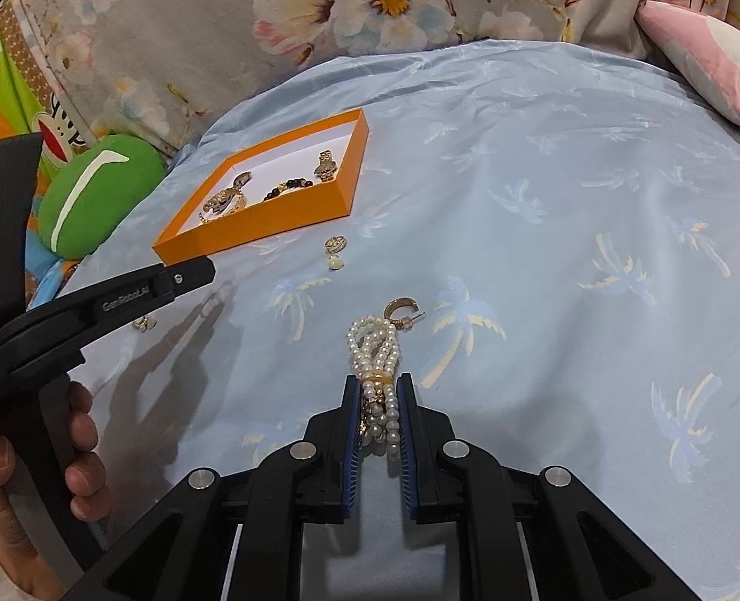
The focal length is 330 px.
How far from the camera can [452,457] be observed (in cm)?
7.3

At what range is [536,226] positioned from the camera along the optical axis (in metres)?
0.177

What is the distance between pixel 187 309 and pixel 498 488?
0.247 metres

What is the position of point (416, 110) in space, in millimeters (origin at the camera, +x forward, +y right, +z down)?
(378, 59, -247)

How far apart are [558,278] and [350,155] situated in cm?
20.3

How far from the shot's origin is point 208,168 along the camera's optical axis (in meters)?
0.513

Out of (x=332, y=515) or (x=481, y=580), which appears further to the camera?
(x=332, y=515)

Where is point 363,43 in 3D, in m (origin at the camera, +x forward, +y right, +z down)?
(0.492, -0.016, -0.488)

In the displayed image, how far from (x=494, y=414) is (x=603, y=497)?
0.056 meters

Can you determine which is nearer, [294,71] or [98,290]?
[98,290]

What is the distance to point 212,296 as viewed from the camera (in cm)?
23.5

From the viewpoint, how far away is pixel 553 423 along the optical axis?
0.345 ft

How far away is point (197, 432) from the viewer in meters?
0.152

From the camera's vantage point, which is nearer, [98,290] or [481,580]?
[481,580]

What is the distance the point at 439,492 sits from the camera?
0.215 ft

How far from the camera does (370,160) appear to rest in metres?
0.311

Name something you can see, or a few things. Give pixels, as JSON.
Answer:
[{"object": "gold half-hoop earring", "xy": [402, 311]}, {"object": "gold band", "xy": [378, 378]}]

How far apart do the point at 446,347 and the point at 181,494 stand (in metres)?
0.119
